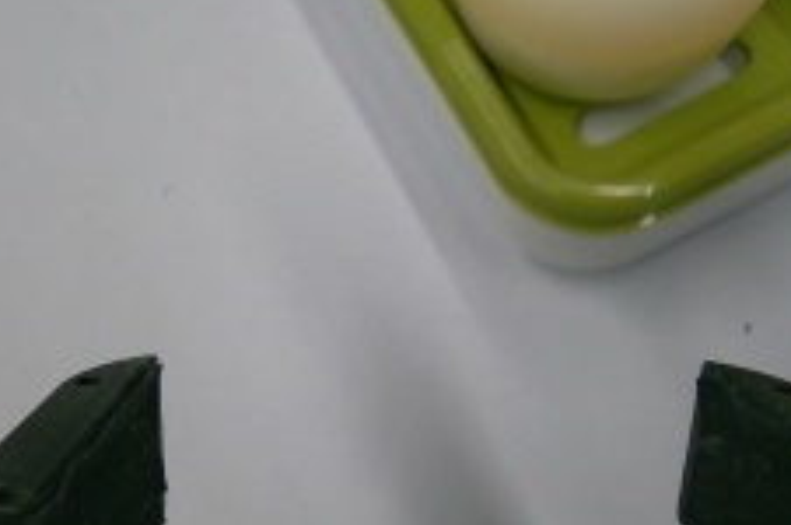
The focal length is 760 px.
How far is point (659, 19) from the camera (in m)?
0.135
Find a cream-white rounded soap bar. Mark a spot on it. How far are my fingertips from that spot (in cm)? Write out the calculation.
Where the fingertips would meet: at (408, 404), depth ≈ 11.2 cm
Cream-white rounded soap bar: at (600, 5), depth ≈ 13.5 cm
Ahead = object depth − fingertip depth = 13.5 − 11.2 = 2.3 cm
Right of the fingertips ≈ 3.6 cm
Down from the fingertips ≈ -7.0 cm
Distance = √(ahead² + right² + down²) = √(2.3² + 3.6² + (-7.0)²) = 8.2 cm
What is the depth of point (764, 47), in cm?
16.2
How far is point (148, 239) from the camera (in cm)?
18.5
